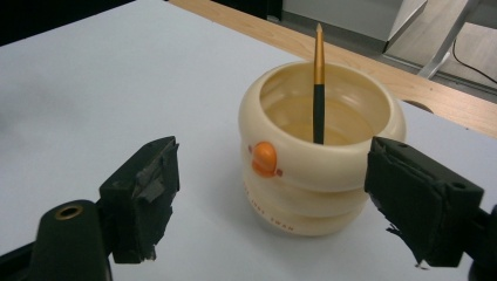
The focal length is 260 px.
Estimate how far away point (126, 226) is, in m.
0.068
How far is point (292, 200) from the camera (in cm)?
15.6
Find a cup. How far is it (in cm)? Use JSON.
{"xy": [304, 176], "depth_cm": 13.3}
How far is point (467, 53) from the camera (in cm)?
149.9
